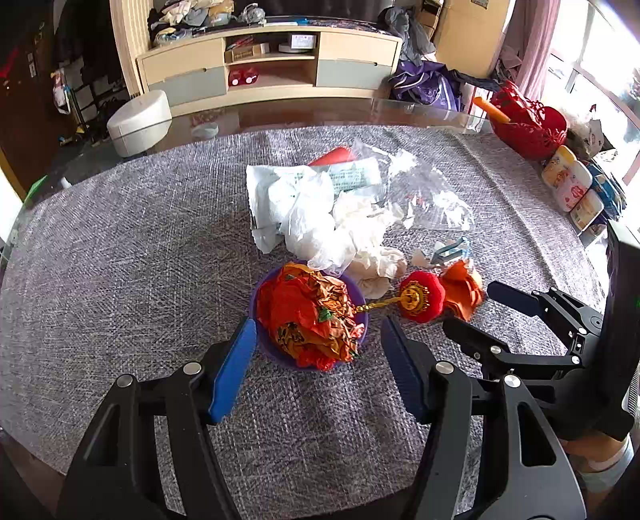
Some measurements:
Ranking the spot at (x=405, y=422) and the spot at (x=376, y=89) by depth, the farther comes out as the spot at (x=376, y=89).
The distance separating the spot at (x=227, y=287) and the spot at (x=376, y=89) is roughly 1.56m.
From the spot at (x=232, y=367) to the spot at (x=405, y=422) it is 0.12m.
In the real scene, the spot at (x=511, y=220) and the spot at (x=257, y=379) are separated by 0.34m, point to point.
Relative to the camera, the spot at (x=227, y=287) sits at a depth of 0.18m.
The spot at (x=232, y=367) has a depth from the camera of 0.08m.
